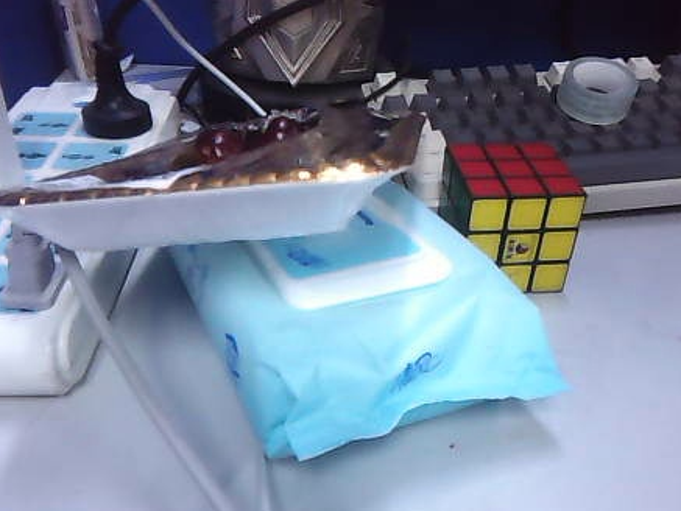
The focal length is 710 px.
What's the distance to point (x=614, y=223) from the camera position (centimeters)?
approx. 40.2 cm
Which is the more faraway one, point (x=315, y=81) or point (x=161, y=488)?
point (x=315, y=81)
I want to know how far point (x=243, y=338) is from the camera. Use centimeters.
approx. 25.6 cm
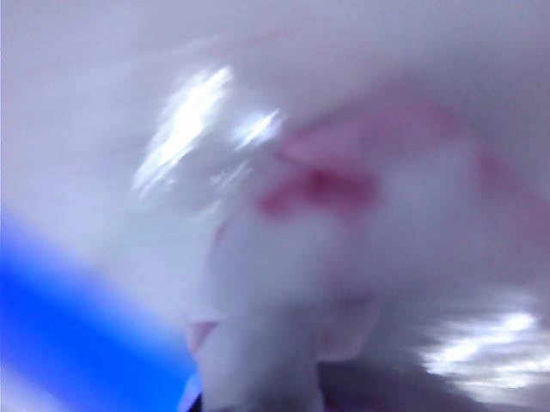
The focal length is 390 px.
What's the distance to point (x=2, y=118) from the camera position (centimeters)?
approx. 10.3 cm
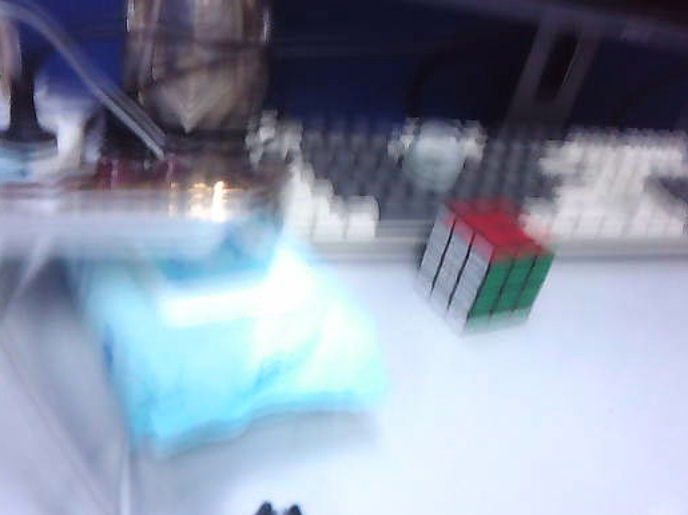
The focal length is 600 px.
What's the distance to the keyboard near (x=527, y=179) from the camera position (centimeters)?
approx. 48.9 cm
